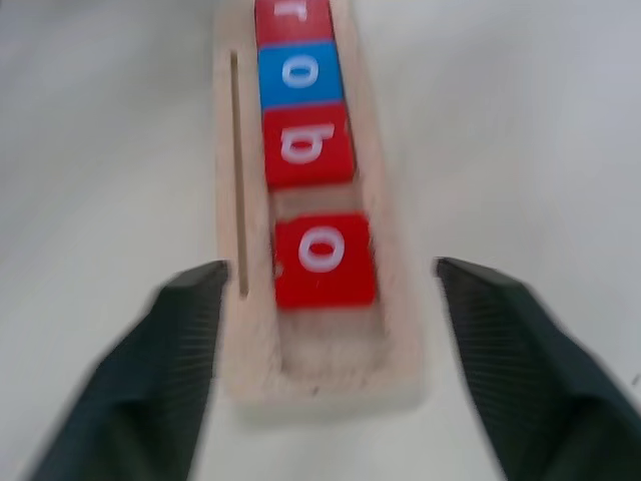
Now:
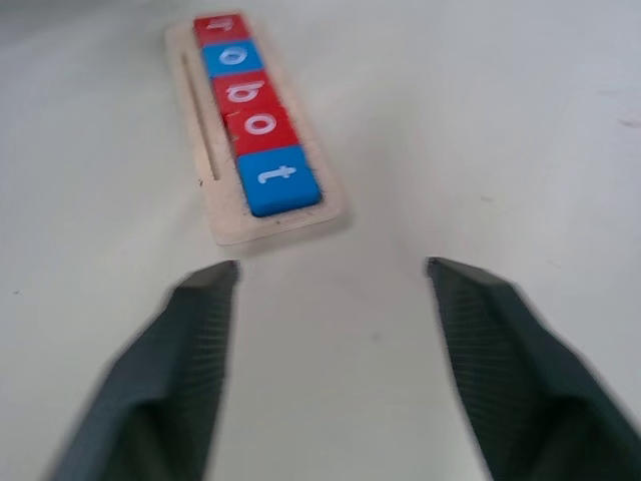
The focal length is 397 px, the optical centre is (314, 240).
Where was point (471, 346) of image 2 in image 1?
on the gripper
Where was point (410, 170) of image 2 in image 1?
hidden
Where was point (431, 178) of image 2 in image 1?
hidden
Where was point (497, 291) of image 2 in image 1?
on the gripper
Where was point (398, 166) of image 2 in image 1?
hidden
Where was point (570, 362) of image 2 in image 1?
on the gripper
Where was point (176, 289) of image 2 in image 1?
on the gripper
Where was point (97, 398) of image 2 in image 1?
on the gripper
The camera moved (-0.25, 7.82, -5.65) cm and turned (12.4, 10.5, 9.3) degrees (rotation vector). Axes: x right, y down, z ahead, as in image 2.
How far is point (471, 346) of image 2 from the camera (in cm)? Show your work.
Match in image 1: it moves with the camera, so can't triangulate
Depth ≈ 7.8 cm
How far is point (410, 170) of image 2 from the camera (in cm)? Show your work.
Match in image 1: hidden, so can't triangulate
Depth ≈ 19.1 cm
